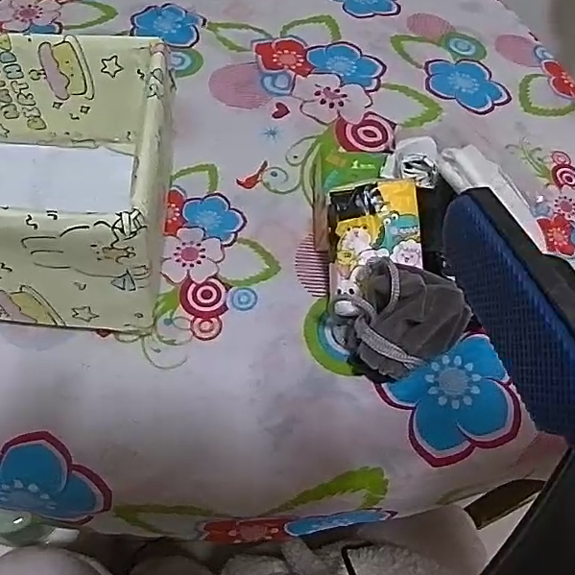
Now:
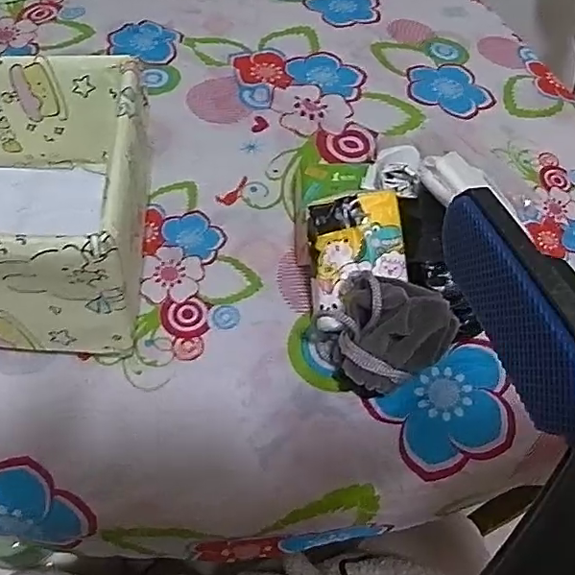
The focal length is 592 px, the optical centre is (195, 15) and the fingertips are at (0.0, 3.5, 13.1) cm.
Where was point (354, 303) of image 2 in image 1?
[371, 289]
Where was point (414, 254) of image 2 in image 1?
[429, 244]
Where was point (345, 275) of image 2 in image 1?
[363, 261]
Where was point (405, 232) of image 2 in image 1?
[422, 222]
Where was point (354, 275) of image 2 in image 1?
[373, 262]
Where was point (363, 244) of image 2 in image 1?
[381, 231]
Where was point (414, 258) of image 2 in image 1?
[429, 248]
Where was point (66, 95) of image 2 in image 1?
[94, 74]
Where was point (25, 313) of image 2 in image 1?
[49, 288]
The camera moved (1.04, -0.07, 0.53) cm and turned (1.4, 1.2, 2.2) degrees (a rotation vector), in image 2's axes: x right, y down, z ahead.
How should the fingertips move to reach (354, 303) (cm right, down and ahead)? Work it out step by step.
Same point in image 1: (371, 289)
Lens distortion: too large to triangulate
Depth ≈ 25.4 cm
Right of the camera ≈ 7.7 cm
Down from the camera ≈ 13.9 cm
Offset = (right, down, depth) − fingertips = (7.7, 13.9, 25.4) − (0.0, 3.5, 13.1) = (7.7, 10.4, 12.3) cm
Between the fingers? no
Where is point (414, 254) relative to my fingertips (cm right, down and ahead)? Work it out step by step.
Same point in image 1: (429, 244)
Lens distortion: too large to triangulate
Depth ≈ 28.5 cm
Right of the camera ≈ 11.8 cm
Down from the camera ≈ 12.9 cm
Offset = (right, down, depth) − fingertips = (11.8, 12.9, 28.5) − (0.0, 3.5, 13.1) = (11.8, 9.4, 15.4) cm
Between the fingers? no
